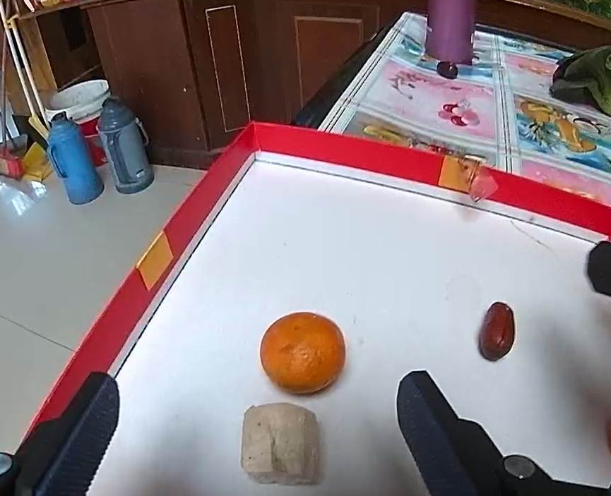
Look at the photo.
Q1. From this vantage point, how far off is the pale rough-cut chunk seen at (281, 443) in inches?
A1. The pale rough-cut chunk seen at (281, 443) sits 5.2 inches from the camera.

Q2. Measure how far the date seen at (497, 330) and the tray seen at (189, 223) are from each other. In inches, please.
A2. The date seen at (497, 330) and the tray seen at (189, 223) sit about 6.3 inches from each other.

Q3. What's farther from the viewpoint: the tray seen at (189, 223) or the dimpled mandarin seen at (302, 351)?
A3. When the tray seen at (189, 223) and the dimpled mandarin seen at (302, 351) are compared by camera distance, the farther is the tray.

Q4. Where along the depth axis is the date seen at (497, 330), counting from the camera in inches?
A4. In this image, the depth of the date seen at (497, 330) is roughly 7.1 inches.

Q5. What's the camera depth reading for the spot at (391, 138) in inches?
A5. Along the camera's viewing axis, the spot at (391, 138) is 13.2 inches out.

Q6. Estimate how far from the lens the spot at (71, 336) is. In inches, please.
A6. The camera sees the spot at (71, 336) at a depth of 43.6 inches.

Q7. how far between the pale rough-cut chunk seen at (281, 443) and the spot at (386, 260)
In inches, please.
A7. The Euclidean distance from the pale rough-cut chunk seen at (281, 443) to the spot at (386, 260) measures 4.9 inches.

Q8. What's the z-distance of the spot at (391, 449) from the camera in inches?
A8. The distance between the lens and the spot at (391, 449) is 6.1 inches.

